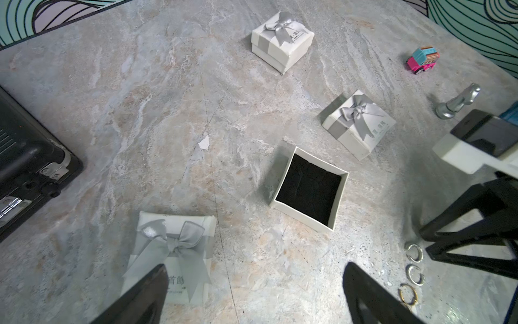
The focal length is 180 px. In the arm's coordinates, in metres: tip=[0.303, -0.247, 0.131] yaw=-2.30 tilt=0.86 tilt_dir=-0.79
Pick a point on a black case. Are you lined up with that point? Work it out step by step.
Black case: at (40, 166)
Where the gripper would land if it went straight down: (248, 255)
Gap right in the image ≈ -0.207 m
Gap up in the image ≈ 0.078 m
Image right, in the arm's axes = (cos(yaw), sin(yaw)) = (cos(-2.30), sin(-2.30)) = (-0.666, -0.746)
Image up, in the arm's axes = (-sin(yaw), cos(yaw)) = (0.746, -0.666)
Move = gap right · image right + gap up · image up = -0.207 · (-0.666, -0.746) + 0.078 · (0.746, -0.666) = (0.196, 0.102) m
New position = tip + move = (0.303, -0.247) + (0.196, 0.102) = (0.499, -0.145) m
Distance to move = √(0.196² + 0.102²) = 0.221 m
Lined up (within 0.02 m)? 0.221 ≥ 0.02, so no
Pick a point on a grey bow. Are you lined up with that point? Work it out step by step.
Grey bow: at (162, 244)
Where the gripper would land if it went straight down: (248, 255)
Gap right in the image ≈ -0.081 m
Gap up in the image ≈ 0.011 m
Image right, in the arm's axes = (cos(yaw), sin(yaw)) = (cos(-2.30), sin(-2.30)) = (-0.666, -0.746)
Image up, in the arm's axes = (-sin(yaw), cos(yaw)) = (0.746, -0.666)
Move = gap right · image right + gap up · image up = -0.081 · (-0.666, -0.746) + 0.011 · (0.746, -0.666) = (0.062, 0.053) m
New position = tip + move = (0.303, -0.247) + (0.062, 0.053) = (0.365, -0.194) m
Distance to move = √(0.062² + 0.053²) = 0.082 m
Lined up (within 0.02 m)? 0.082 ≥ 0.02, so no
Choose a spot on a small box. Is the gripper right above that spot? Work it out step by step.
Small box: at (380, 122)
Where the gripper would land if it went straight down: (248, 255)
Gap right in the image ≈ 0.188 m
Gap up in the image ≈ 0.164 m
Image right, in the arm's axes = (cos(yaw), sin(yaw)) = (cos(-2.30), sin(-2.30)) = (-0.666, -0.746)
Image up, in the arm's axes = (-sin(yaw), cos(yaw)) = (0.746, -0.666)
Move = gap right · image right + gap up · image up = 0.188 · (-0.666, -0.746) + 0.164 · (0.746, -0.666) = (-0.003, -0.249) m
New position = tip + move = (0.303, -0.247) + (-0.003, -0.249) = (0.300, -0.496) m
Distance to move = √((-0.003)² + (-0.249)²) = 0.249 m
Lined up (within 0.02 m)? 0.249 ≥ 0.02, so no
